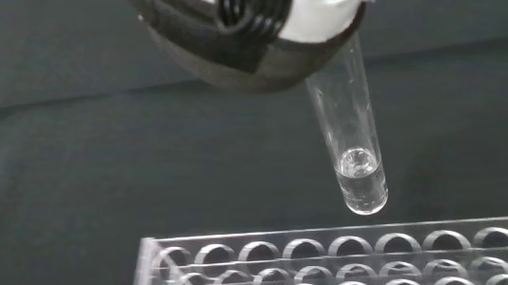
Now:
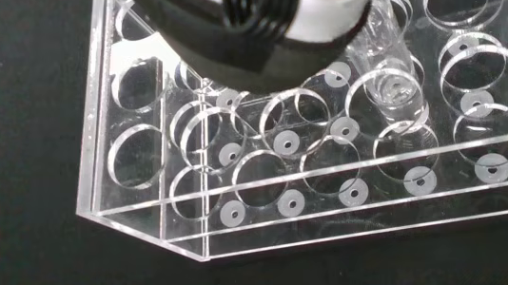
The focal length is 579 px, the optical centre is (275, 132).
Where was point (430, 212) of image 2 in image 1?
out of view
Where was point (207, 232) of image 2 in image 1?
out of view
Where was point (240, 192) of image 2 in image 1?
out of view
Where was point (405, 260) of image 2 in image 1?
out of view
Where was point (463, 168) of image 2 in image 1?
out of view
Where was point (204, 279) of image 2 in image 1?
out of view
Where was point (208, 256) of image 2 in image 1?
out of view
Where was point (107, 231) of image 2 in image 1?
out of view
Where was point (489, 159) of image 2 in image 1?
out of view
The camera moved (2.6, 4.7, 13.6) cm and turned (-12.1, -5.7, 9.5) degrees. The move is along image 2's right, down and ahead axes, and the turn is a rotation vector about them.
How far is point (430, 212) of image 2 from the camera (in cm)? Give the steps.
Same point in image 1: out of view, so can't triangulate
Estimated depth ~ 20.4 cm
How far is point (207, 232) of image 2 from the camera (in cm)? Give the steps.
Same point in image 1: out of view, so can't triangulate
Estimated depth ~ 22.8 cm
